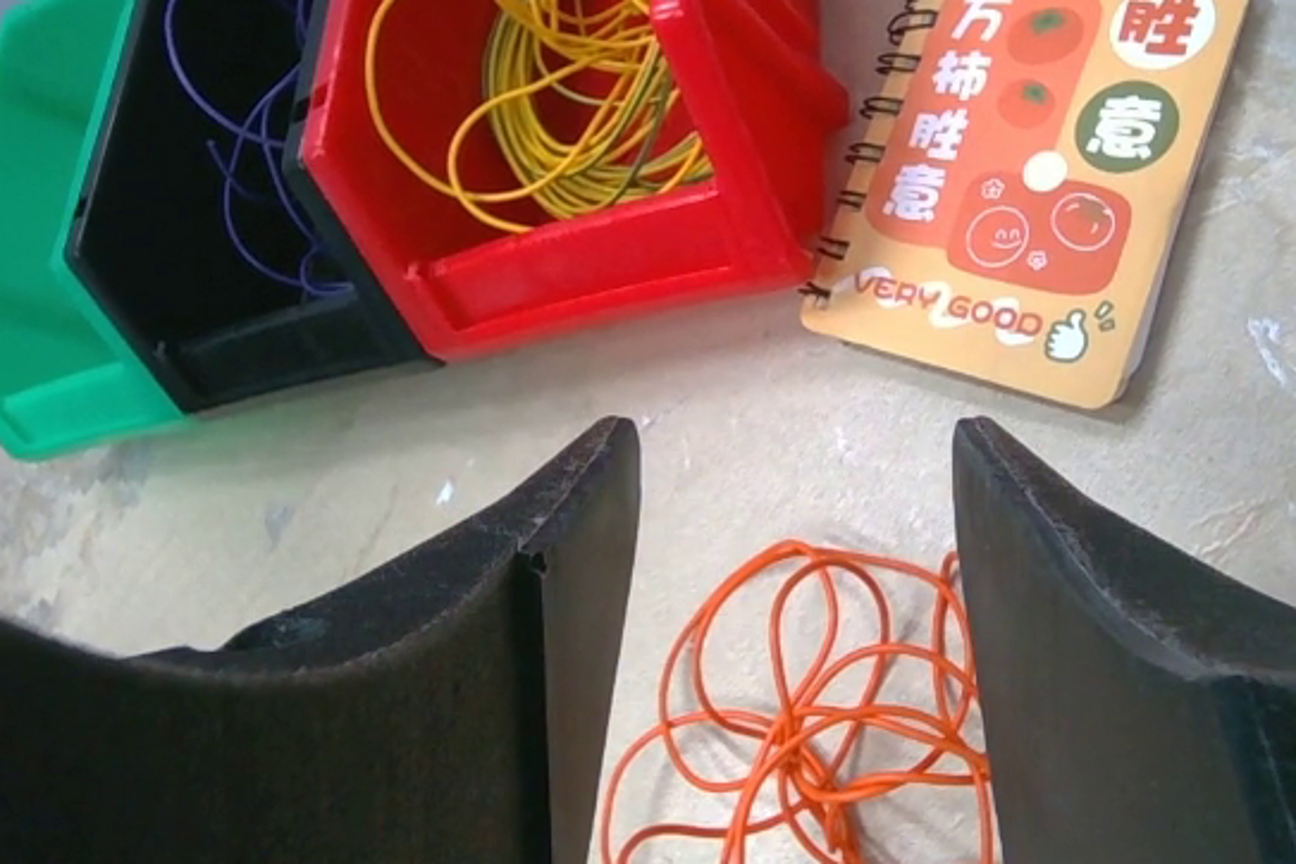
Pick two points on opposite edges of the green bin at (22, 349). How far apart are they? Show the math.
Real size: about 18.1 cm
Opposite edges: (21, 6), (47, 454)
Apparent size = sqrt((47 - 21)^2 + (454 - 6)^2) = 449 px
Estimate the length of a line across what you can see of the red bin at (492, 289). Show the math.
Real size: about 13.1 cm
Opposite edges: (321, 50), (819, 50)
Apparent size = 819 - 321 = 498 px
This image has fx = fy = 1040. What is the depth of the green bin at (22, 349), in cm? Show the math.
Distance from the camera = focal length * real size / apparent size = 1040 * 18.1 / 449 = 41.9 cm
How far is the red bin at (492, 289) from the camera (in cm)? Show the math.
Distance from the camera = focal length * real size / apparent size = 1040 * 13.1 / 498 = 27.4 cm
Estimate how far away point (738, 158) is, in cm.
22.2
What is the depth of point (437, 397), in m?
0.33
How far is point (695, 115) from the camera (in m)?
0.22
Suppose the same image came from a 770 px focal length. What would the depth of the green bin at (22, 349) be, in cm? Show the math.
Distance from the camera = focal length * real size / apparent size = 770 * 18.1 / 449 = 31.0 cm
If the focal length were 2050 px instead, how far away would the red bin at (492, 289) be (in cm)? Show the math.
Distance from the camera = focal length * real size / apparent size = 2050 * 13.1 / 498 = 53.9 cm
